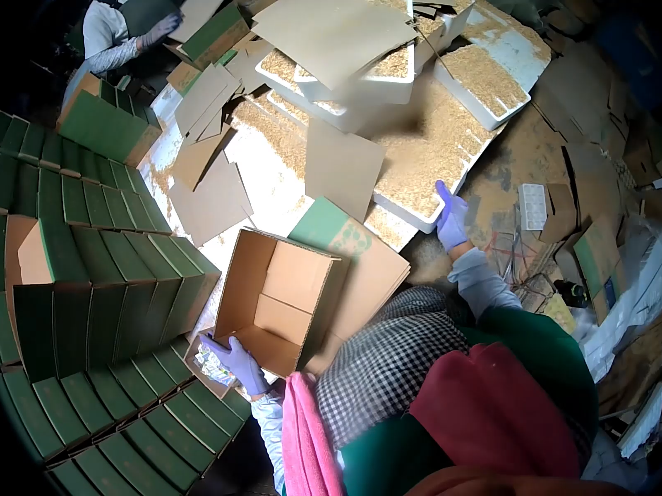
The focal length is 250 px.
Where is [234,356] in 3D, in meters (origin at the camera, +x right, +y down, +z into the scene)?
(-0.184, 0.202, 0.421)

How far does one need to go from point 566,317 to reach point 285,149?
1569mm

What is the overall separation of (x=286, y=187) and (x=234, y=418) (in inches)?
28.04

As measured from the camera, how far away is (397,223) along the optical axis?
642 mm

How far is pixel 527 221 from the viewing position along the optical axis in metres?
1.222

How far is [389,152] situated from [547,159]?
1626mm

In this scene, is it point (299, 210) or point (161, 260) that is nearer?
point (161, 260)

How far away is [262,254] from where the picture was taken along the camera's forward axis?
582 millimetres

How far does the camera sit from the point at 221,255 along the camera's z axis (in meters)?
0.726

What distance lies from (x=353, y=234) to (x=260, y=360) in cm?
36.4

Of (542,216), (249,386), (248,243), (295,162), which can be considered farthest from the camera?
(542,216)

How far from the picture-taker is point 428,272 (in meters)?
1.347

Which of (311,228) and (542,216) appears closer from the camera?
(311,228)

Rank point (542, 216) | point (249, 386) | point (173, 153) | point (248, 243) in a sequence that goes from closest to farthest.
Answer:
point (249, 386) → point (248, 243) → point (173, 153) → point (542, 216)

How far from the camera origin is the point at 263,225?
702 millimetres

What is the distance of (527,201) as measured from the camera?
1.225m

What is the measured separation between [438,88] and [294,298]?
0.695 metres

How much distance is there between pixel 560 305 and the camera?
34.03 inches

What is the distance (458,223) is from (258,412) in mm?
529

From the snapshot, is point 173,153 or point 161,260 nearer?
point 161,260

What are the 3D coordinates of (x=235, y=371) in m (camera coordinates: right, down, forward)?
(-0.186, 0.233, 0.416)

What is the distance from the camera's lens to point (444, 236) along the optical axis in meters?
0.469

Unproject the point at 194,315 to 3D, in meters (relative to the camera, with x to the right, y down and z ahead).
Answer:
(-0.429, 0.210, 0.692)
